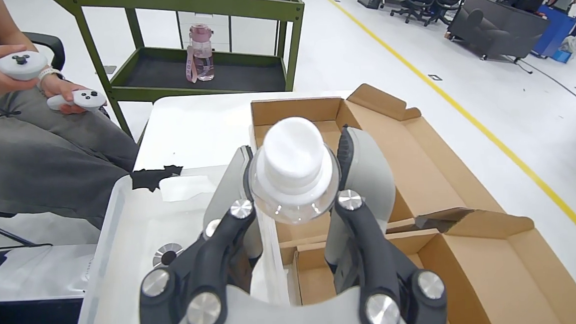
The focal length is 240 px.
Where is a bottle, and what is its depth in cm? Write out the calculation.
Position in the image: (200, 33)
Edges: (200, 24), (203, 80)
Apparent span = √((203 - 200)² + (80 - 24)²) = 56 px
Actual span ≈ 22.1 cm
Distance from the camera = focal length × actual span / apparent span = 240 × 22.1 / 56 = 94.7 cm
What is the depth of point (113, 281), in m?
0.305
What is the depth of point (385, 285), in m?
0.063
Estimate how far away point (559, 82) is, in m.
2.655
